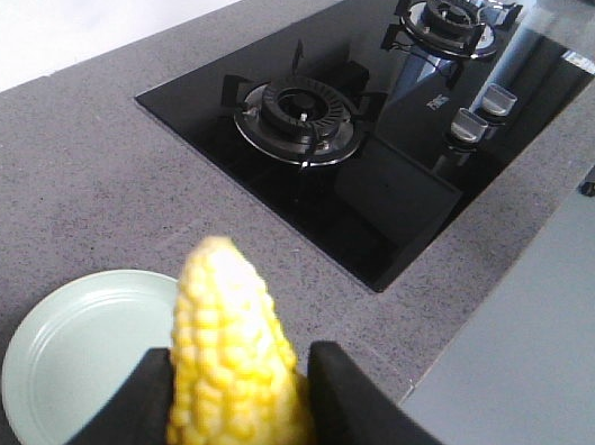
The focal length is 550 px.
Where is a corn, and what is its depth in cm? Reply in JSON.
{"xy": [242, 441], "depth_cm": 9.1}
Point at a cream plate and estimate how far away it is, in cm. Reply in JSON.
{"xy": [79, 344], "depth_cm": 50.5}
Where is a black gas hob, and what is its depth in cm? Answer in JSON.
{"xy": [367, 119], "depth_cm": 78.7}
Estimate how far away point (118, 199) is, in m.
0.63
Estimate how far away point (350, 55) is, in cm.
89.3
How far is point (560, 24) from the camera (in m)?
1.08
